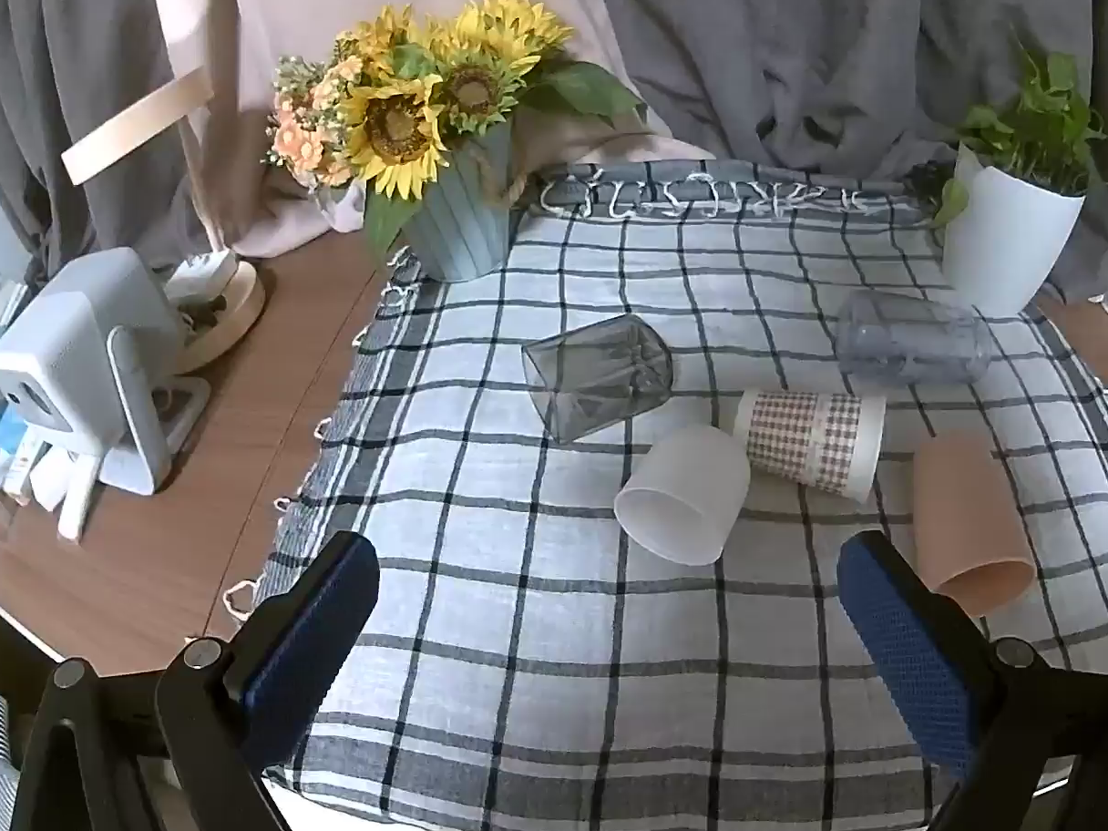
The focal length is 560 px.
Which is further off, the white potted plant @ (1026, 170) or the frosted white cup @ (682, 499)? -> white potted plant
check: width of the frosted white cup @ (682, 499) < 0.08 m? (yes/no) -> Yes.
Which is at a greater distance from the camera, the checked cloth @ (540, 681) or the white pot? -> white pot
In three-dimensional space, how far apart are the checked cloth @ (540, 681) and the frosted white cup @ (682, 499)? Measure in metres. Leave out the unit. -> 0.130
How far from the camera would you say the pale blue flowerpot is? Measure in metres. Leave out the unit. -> 0.497
